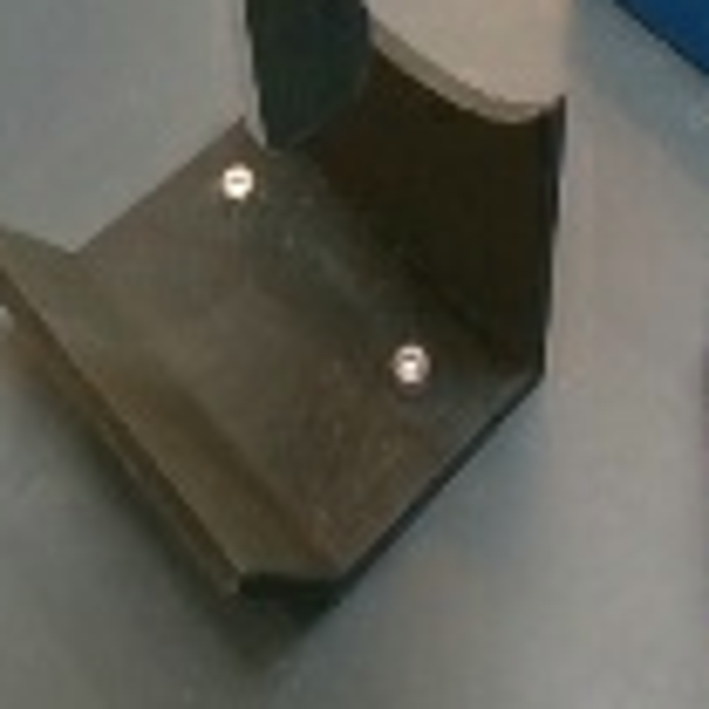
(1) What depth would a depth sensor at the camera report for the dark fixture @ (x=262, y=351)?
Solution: The dark fixture @ (x=262, y=351) appears at a camera distance of 303mm.
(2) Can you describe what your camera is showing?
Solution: A blurry close-up shows a dark, angular bracket-like piece with raised sides and two bright round fasteners in its base, set on a grey surface, with a bit of something blue in the top right corner.
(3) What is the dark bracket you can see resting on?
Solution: The dark bracket is on a plain grey surface.
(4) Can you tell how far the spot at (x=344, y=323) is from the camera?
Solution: Measured from the camera, the spot at (x=344, y=323) is 306mm away.
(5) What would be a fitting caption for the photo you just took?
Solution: A dark angular bracket with two shiny screw heads on a grey surface.
